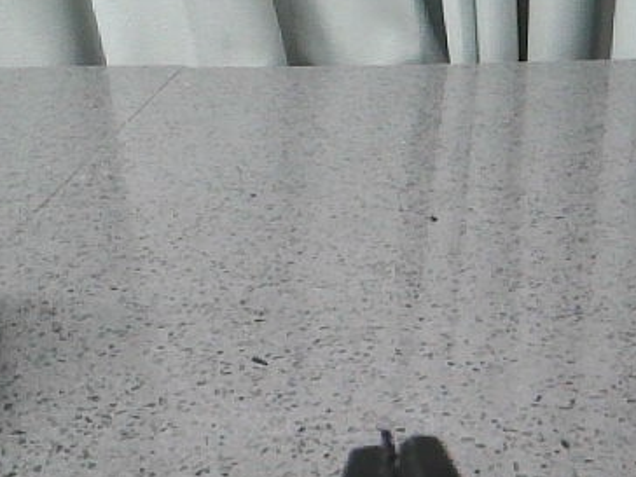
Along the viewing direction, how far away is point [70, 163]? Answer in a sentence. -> The distance from the camera to point [70, 163] is 45.7 cm.
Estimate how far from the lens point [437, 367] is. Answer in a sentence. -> The picture puts point [437, 367] at a depth of 26.6 cm.
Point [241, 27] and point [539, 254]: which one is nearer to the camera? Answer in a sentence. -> Of point [241, 27] and point [539, 254], the lower depth value goes to point [539, 254].
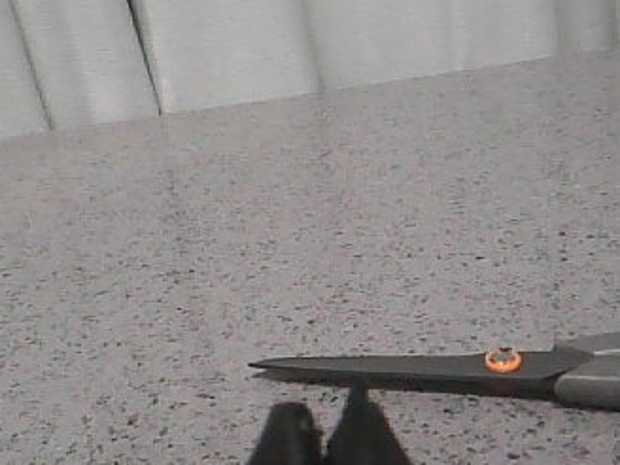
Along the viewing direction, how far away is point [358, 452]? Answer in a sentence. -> The distance from the camera to point [358, 452] is 9.8 cm.
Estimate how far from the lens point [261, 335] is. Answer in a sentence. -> The picture puts point [261, 335] at a depth of 32.4 cm.
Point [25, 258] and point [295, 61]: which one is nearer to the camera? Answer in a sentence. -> Of point [25, 258] and point [295, 61], the lower depth value goes to point [25, 258].
